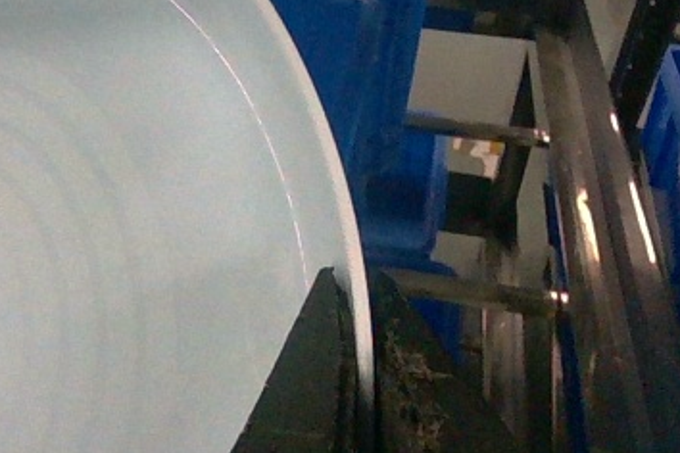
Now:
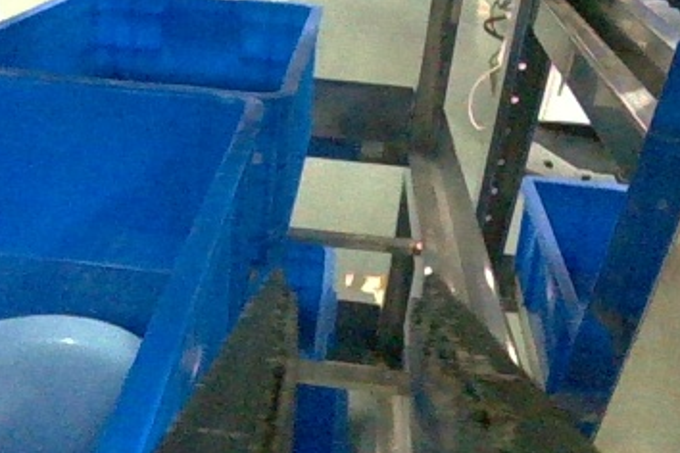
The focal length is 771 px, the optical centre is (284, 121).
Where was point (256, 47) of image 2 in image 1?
out of view
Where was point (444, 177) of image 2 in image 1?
[575, 57]
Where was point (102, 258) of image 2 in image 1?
hidden
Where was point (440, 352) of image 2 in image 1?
on the gripper
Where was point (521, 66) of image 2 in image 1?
out of view
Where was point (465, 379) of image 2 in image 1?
on the gripper
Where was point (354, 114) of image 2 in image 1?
out of view
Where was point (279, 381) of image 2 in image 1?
on the gripper
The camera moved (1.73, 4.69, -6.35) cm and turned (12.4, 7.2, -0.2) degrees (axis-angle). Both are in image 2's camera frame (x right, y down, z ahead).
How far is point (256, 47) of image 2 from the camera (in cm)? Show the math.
Same point in image 1: out of view, so can't triangulate
Depth by eye: about 104.0 cm
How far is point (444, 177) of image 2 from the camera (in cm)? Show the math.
Same point in image 1: (575, 57)
Lens distortion: small
Corrected for the turn = (575, 57) rotated by (-12.4, -7.2, 0.2) degrees = (470, 225)
Parallax in y = 225 - 177 = 48 px
Pixels from centre = 225 - 121 = 104 px
Depth = (focal length * move down - pixels from centre * move ahead) / parallax = (771 * 4.69 - 104 * (-6.35)) / 48 = (3615.99 - (-660.4)) / 48 = 4276.39 / 48 = 89.1 cm
